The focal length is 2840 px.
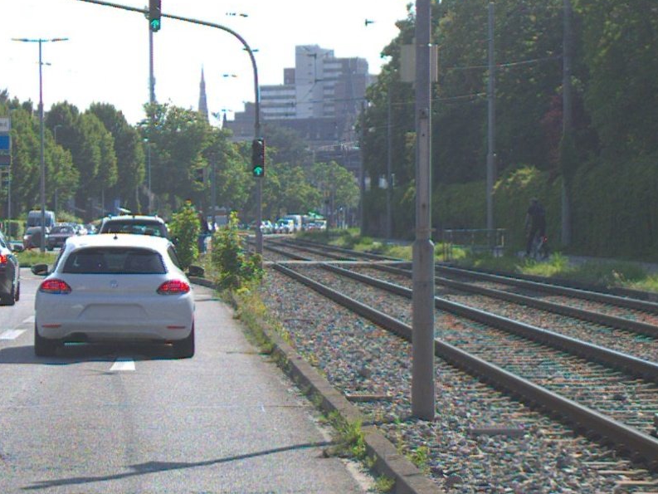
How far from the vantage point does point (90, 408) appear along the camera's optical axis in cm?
2224

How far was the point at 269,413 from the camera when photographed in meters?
22.0

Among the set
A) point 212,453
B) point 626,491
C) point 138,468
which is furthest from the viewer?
point 212,453

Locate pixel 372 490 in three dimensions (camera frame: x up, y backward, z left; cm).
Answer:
(-135, -1596, -24)

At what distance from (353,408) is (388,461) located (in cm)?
470

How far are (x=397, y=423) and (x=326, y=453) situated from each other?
1744 mm

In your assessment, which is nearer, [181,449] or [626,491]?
[626,491]

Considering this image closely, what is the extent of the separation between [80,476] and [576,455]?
10.9 ft

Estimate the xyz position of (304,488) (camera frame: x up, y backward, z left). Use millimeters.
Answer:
(-1354, -16076, 135)

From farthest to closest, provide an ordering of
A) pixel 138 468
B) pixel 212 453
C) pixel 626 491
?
pixel 212 453
pixel 138 468
pixel 626 491

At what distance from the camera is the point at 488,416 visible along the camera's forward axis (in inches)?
847

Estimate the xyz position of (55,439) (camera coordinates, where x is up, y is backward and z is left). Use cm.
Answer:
(-129, -1920, 185)

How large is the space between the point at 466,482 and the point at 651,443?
2.45 m

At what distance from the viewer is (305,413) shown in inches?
859

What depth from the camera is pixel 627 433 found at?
63.1 ft

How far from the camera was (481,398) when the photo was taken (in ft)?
77.0

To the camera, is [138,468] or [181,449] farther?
[181,449]

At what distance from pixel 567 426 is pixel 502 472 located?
3756 mm

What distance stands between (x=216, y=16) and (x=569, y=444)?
44199mm

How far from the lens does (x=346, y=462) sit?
17.7 meters

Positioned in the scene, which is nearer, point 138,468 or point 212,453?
point 138,468

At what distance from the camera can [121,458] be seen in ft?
58.4

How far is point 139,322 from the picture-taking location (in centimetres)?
3052
